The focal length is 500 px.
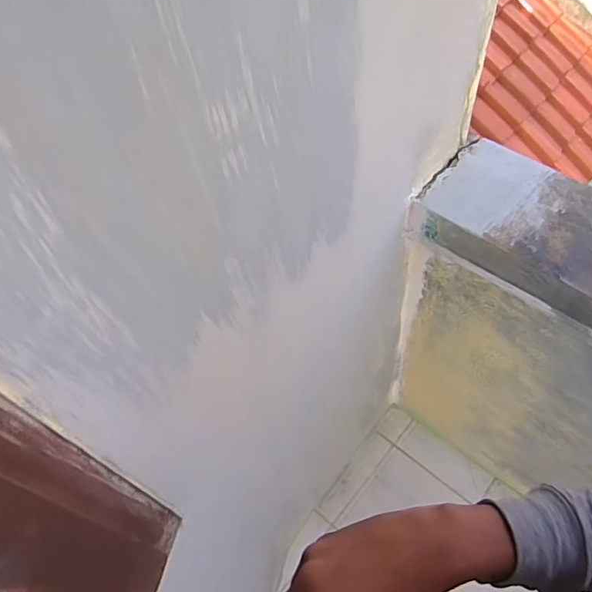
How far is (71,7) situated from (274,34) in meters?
0.165

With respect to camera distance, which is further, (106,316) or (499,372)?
(499,372)

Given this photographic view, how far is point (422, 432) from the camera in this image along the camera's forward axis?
153.5 cm

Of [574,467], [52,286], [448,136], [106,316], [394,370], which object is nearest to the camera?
[52,286]

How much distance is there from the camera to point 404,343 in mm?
1226

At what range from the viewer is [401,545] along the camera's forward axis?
314 mm

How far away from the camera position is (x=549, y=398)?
1024 mm

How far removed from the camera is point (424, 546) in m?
0.311

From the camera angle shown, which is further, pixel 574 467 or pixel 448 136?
pixel 574 467

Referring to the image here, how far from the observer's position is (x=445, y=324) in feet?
3.572

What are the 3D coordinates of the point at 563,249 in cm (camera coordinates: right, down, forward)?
(42.4, -7.3, 74.4)

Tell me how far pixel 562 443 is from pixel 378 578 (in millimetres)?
980

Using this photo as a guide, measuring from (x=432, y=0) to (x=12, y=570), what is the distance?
26.30 inches

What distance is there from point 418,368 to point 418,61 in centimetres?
86.3

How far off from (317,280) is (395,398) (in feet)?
3.124

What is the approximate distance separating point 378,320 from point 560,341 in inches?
14.48

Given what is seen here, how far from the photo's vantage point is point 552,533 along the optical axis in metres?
0.321

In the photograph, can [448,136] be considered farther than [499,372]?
No

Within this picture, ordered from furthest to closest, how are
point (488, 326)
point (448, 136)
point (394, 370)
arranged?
point (394, 370) > point (488, 326) > point (448, 136)

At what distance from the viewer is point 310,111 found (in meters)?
0.506

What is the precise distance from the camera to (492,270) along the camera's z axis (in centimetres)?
79.9

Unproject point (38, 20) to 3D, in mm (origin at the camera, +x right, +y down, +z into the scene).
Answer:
(-135, -147, 294)

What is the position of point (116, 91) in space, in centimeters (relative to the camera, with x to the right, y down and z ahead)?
(-11.2, -13.0, 34.3)
